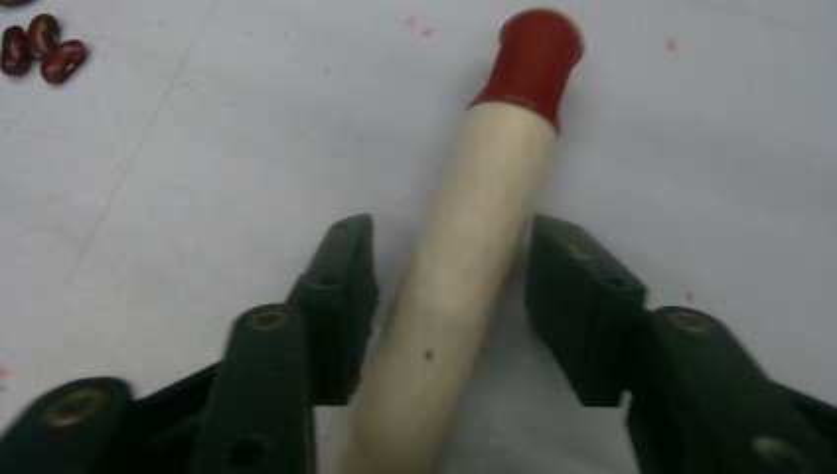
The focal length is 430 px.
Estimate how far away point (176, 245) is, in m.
0.115
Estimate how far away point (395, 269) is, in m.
0.113
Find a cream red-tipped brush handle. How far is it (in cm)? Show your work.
Location: (474, 245)
Edges: (423, 234), (510, 267)
Size in the image = sqrt((510 - 423)**2 + (267 - 234)**2) = 93 px
Actual size ~ 1.9 cm
Depth = focal length * actual size / size in the image = 430 * 1.9 / 93 = 8.8 cm
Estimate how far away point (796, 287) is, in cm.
10.9
